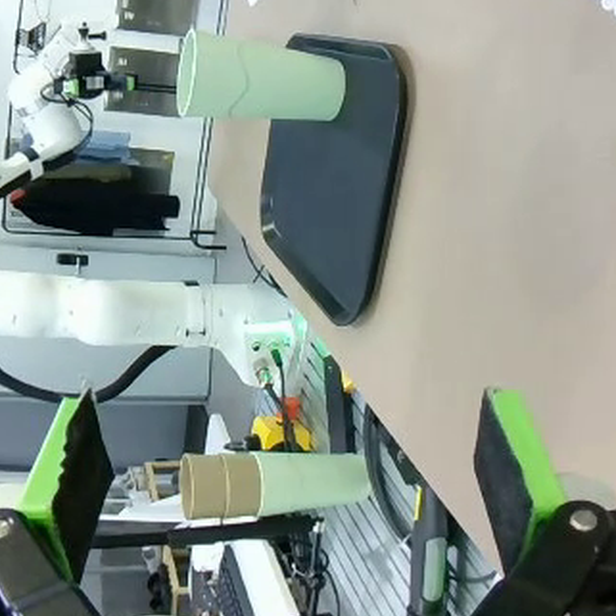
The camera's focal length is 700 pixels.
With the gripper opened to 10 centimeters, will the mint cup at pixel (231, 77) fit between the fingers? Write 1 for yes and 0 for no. 1
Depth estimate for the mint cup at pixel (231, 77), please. 25.3 inches from the camera.
